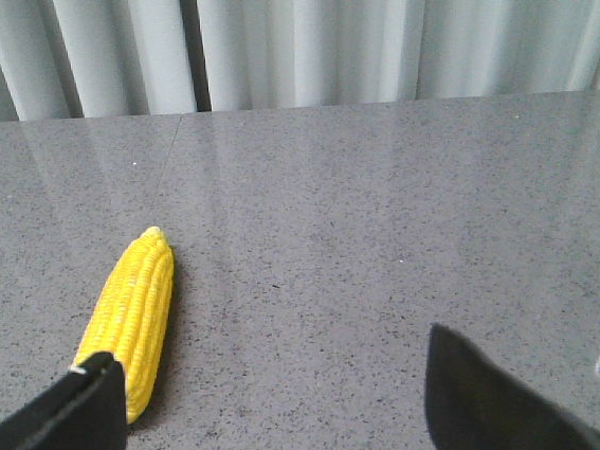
I need to move sideways to line up with the corn at column 127, row 325, and the move is 3.6 inches to the left.
In the pointing direction, the distance still to close between the jaws and the corn at column 127, row 325 is 7.2 inches.
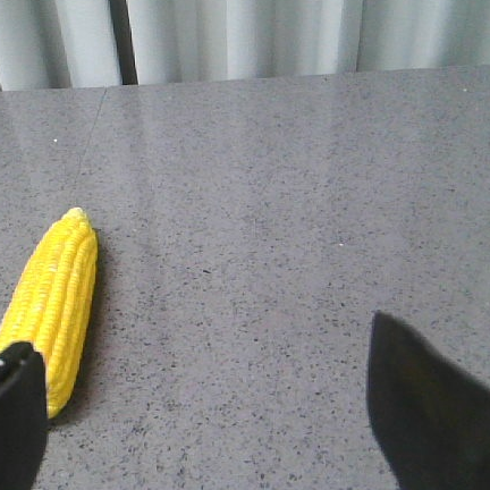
I need to move sideways to line up with the corn at column 48, row 313, and the move is 3.6 inches to the left.
In the pointing direction, the distance still to close between the jaws and the corn at column 48, row 313 is 7.2 inches.
